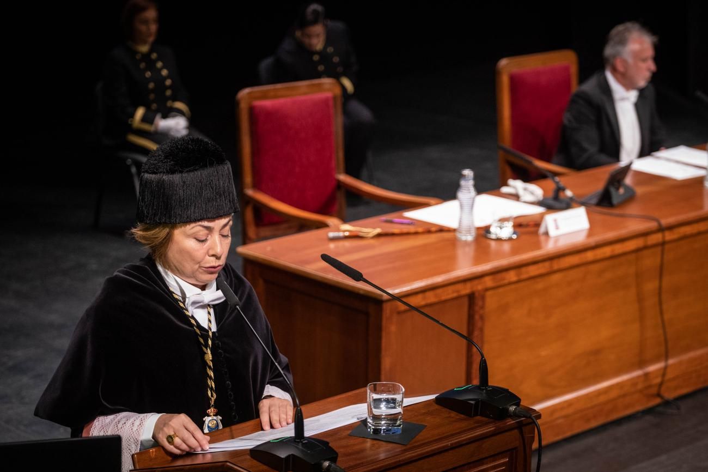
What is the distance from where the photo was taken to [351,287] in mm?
6090

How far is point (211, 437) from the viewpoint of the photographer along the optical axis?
161 inches

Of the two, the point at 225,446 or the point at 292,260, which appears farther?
the point at 292,260

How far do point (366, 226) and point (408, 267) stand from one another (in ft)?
3.02

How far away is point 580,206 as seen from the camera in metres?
7.65

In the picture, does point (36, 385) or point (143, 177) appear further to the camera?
point (36, 385)

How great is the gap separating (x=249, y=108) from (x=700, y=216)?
1851 millimetres

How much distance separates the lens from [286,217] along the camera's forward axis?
7.96m

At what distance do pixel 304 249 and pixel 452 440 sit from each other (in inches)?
118

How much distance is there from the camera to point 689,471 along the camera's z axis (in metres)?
6.84

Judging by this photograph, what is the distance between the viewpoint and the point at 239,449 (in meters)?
3.85

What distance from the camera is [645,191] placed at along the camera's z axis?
8.32 metres

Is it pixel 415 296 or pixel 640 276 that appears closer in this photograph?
pixel 415 296

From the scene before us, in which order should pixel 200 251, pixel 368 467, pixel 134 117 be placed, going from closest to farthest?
pixel 368 467 < pixel 200 251 < pixel 134 117

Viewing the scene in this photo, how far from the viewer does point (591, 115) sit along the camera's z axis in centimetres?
953

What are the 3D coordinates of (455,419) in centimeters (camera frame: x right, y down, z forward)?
(20, 36, 405)

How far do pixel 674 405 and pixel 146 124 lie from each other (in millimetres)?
4451

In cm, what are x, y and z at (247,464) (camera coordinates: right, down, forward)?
(-19, 41, 368)

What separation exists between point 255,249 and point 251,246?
0.09m

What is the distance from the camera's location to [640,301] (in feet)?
24.6

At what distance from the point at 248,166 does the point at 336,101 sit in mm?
618

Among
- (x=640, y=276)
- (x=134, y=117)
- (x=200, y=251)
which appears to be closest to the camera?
(x=200, y=251)

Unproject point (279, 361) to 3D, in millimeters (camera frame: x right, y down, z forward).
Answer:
(-172, 290, 4785)
